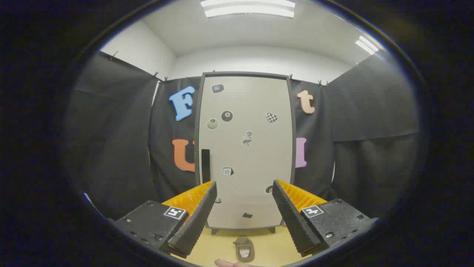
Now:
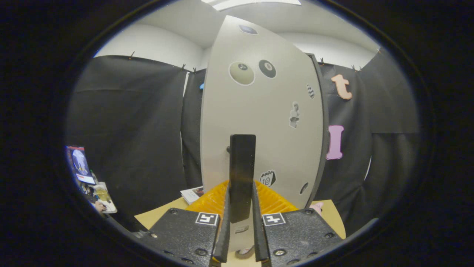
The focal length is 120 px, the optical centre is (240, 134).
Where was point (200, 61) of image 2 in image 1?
[171, 70]
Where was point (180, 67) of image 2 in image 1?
[152, 75]
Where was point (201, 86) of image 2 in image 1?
[171, 98]
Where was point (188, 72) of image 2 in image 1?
[159, 80]
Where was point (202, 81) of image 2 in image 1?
[172, 93]
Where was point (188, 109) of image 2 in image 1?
[155, 121]
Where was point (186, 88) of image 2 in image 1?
[155, 98]
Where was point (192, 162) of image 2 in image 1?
[159, 173]
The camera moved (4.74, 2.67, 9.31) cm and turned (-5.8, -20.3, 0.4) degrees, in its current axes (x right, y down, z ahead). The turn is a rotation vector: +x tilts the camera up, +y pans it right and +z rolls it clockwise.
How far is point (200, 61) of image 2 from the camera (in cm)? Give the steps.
Match in image 1: (171, 70)
Lens distortion: too large to triangulate
Estimated depth ≈ 149.1 cm
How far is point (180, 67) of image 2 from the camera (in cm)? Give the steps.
Match in image 1: (152, 75)
Lens distortion: too large to triangulate
Estimated depth ≈ 96.7 cm
